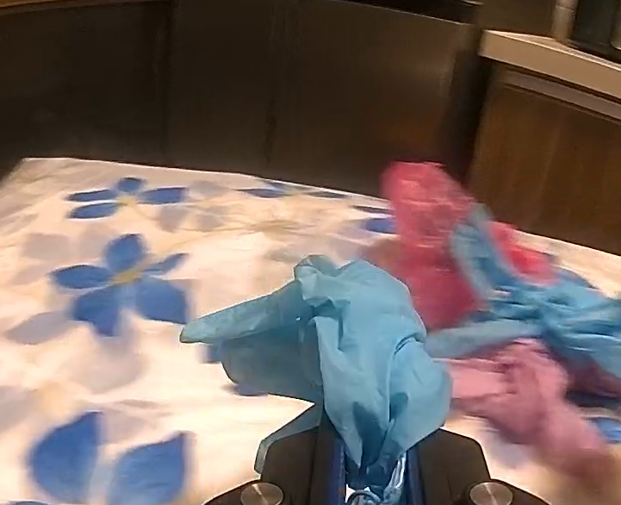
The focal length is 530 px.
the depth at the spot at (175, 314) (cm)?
30.6 centimeters

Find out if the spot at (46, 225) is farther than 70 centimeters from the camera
nope

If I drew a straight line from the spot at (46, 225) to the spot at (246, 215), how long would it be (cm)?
16.2 centimeters

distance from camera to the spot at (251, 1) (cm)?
97.6 centimeters

